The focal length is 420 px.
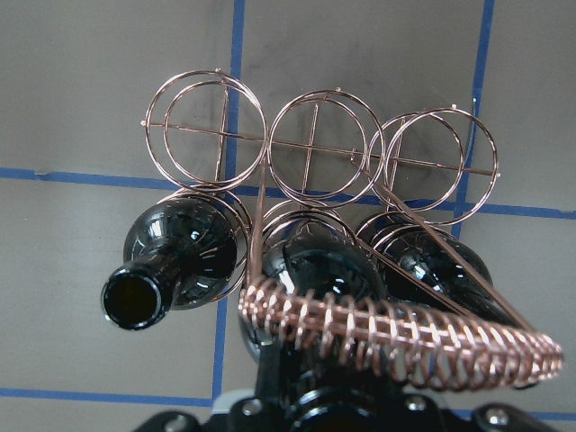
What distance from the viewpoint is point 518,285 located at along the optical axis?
0.46 m

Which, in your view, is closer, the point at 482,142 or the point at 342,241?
the point at 342,241

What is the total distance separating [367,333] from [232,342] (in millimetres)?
370

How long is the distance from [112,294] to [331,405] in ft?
0.36

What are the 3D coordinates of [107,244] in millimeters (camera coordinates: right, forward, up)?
(-190, 424, -32)

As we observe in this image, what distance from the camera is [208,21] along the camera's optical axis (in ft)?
1.28

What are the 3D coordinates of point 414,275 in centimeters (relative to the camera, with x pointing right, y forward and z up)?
(8.0, 27.6, -4.2)

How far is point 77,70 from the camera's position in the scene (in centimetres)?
39.2

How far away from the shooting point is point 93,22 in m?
0.39

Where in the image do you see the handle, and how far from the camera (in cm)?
(405, 337), 10.7 cm

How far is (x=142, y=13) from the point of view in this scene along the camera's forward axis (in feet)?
1.26

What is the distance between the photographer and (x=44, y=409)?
17.90 inches

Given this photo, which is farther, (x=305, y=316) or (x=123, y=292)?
(x=123, y=292)

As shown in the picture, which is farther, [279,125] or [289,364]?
[279,125]

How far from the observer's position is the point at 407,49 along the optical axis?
0.40 meters

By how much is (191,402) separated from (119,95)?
13.14 inches

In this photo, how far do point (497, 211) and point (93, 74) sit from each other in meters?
0.43

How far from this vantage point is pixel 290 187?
1.379ft
